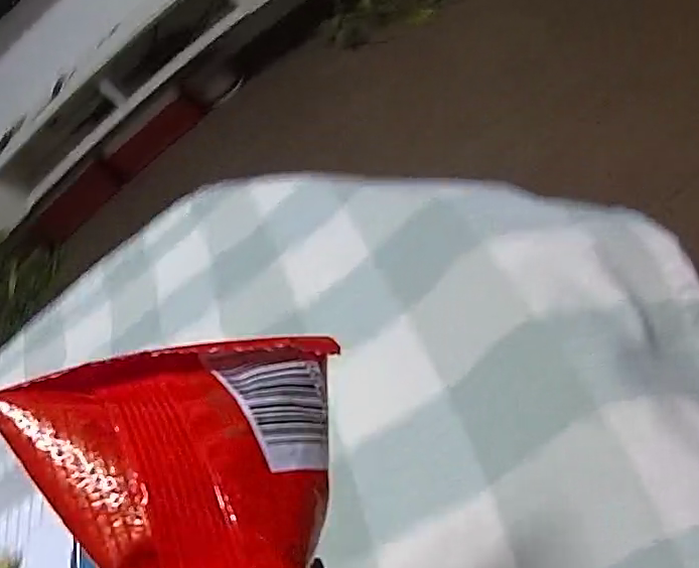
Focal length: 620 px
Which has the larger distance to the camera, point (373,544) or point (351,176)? point (351,176)
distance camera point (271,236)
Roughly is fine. approx. 16 inches
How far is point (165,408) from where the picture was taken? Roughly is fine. approx. 4 inches
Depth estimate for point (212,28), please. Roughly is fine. approx. 69 inches
